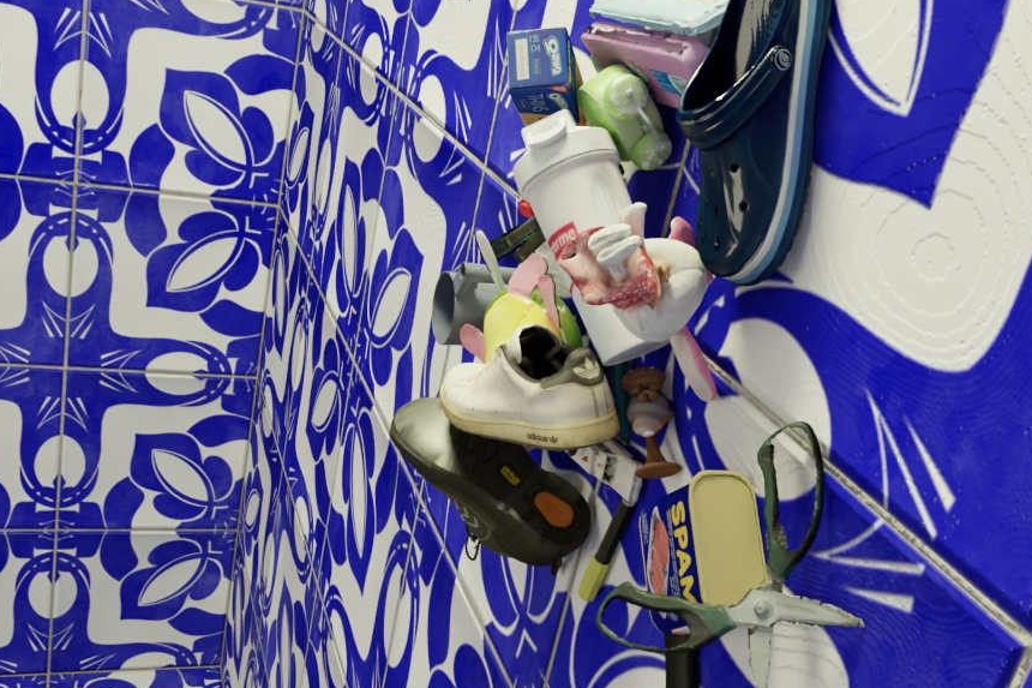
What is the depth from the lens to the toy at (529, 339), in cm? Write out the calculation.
Edge pixels: (533, 254), (532, 447)
Real span across the line of sight ≈ 20.4 cm
Span in the image = √((533 - 532)² + (447 - 254)²) = 193 px
Focal length ≈ 1100 px
Distance from the camera = focal length × real span / span in the image = 1100 × 20.4 / 193 = 116.3 cm
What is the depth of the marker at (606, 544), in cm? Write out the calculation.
Edge pixels: (625, 501), (584, 600)
Real span across the line of sight ≈ 10.2 cm
Span in the image = √((625 - 584)² + (600 - 501)²) = 107 px
Distance from the camera = focal length × real span / span in the image = 1100 × 10.2 / 107 = 104.9 cm
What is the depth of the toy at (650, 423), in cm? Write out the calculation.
Edge pixels: (642, 366), (659, 479)
Real span across the line of sight ≈ 9.9 cm
Span in the image = √((659 - 642)² + (479 - 366)²) = 114 px
Distance from the camera = focal length × real span / span in the image = 1100 × 9.9 / 114 = 95.5 cm
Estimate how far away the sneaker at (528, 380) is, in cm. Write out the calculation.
Edge pixels: (438, 398), (614, 398)
Real span across the line of sight ≈ 16.4 cm
Span in the image = 614 - 438 = 176 px
Distance from the camera = focal length × real span / span in the image = 1100 × 16.4 / 176 = 102.5 cm
